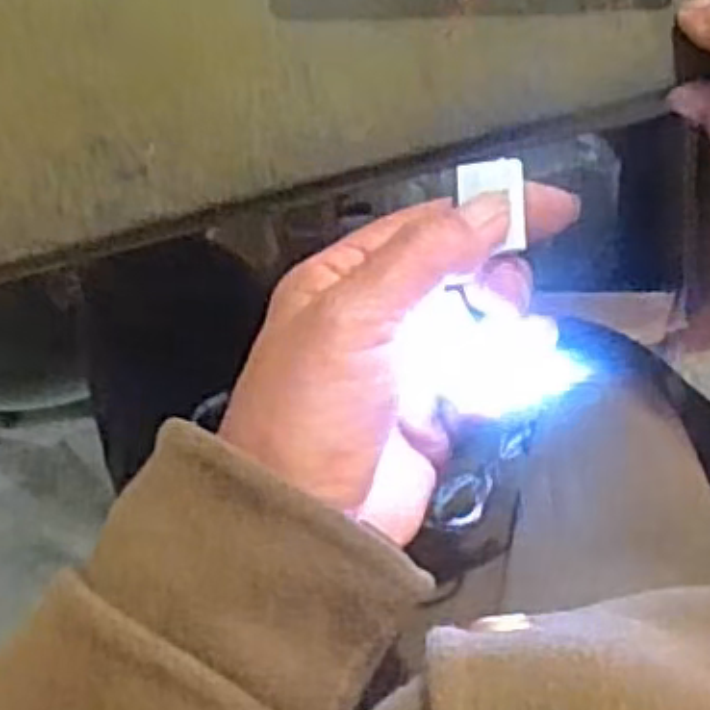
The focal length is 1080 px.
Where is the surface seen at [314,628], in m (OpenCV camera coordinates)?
(-0.010, 0.071, 0.281)

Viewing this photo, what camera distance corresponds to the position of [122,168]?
0.370 m

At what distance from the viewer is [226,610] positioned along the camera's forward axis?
0.274 meters

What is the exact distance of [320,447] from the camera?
0.287 metres

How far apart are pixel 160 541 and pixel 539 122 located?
0.181 meters

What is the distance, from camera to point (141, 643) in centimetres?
26.8

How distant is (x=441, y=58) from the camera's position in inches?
14.06

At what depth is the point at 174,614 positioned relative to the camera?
27.4 centimetres

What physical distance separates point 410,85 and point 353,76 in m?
0.019

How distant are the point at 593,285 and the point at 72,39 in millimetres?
447

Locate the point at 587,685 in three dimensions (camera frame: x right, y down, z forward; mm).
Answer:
(45, 63, 199)

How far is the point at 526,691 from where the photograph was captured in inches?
8.05

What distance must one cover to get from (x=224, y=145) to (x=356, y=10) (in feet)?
0.201

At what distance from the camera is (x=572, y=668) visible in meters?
0.203

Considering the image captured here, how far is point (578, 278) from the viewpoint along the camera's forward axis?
0.735 m

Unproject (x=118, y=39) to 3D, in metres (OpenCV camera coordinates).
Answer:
(-0.075, -0.102, 0.377)
